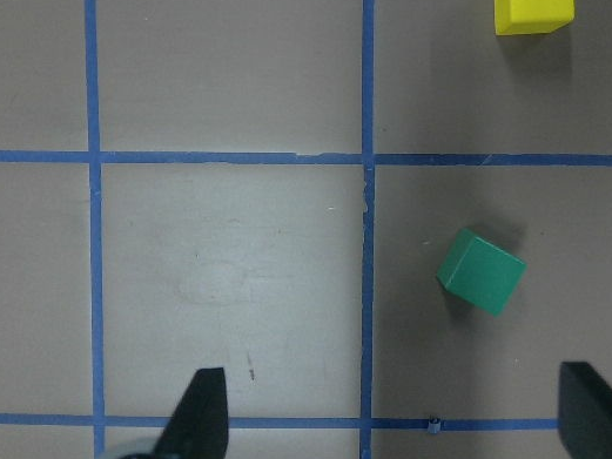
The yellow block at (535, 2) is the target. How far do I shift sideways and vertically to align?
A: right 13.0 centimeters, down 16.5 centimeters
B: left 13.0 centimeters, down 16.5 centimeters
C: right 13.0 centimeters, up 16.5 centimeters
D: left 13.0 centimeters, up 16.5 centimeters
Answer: C
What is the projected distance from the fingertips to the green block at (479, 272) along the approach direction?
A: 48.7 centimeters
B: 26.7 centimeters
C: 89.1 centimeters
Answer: B
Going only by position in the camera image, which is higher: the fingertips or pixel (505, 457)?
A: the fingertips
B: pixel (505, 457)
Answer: A
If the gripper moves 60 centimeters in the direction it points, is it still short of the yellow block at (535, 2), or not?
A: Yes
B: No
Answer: B
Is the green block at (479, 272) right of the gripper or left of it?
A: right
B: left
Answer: A
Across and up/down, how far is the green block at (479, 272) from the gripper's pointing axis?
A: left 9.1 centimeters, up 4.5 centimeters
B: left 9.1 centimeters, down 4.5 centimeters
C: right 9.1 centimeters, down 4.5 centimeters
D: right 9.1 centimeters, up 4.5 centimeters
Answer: C
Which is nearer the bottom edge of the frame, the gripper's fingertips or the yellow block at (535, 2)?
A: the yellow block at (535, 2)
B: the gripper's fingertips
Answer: B
